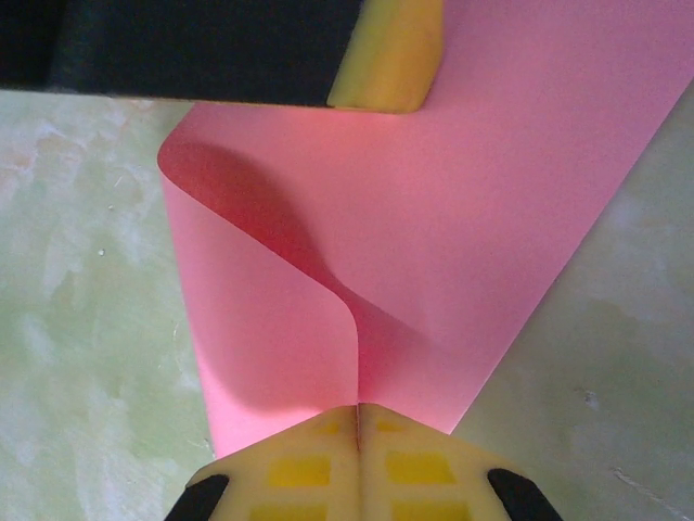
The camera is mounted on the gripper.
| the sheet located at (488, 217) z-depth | 9.3 centimetres |
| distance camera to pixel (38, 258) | 13.7 centimetres |
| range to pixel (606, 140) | 8.6 centimetres |
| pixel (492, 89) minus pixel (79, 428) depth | -3.9 centimetres |
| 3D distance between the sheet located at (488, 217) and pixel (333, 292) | 4.0 centimetres |
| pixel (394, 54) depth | 6.8 centimetres |
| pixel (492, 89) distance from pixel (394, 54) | 3.5 centimetres |
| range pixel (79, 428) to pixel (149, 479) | 3.0 centimetres |
